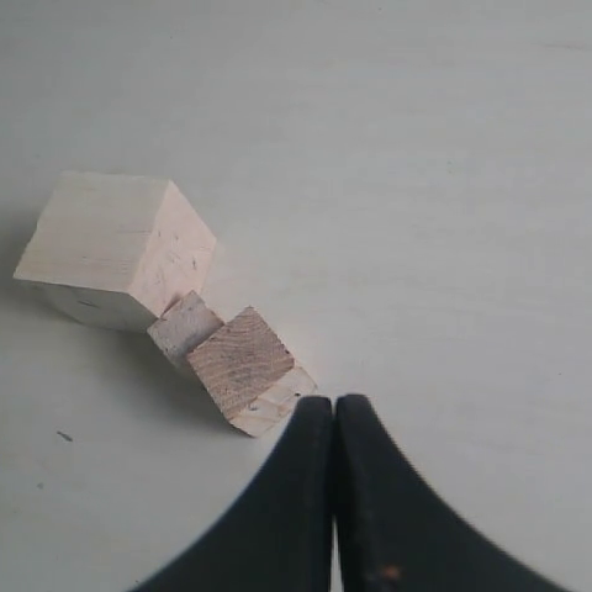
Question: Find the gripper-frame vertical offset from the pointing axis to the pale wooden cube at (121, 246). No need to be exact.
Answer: 4 cm down

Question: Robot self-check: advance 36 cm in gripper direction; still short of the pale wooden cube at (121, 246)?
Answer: no

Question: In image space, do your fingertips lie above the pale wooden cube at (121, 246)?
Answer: no

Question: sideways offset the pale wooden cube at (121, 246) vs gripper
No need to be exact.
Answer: 12 cm left

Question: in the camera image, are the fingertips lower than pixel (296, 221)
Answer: yes

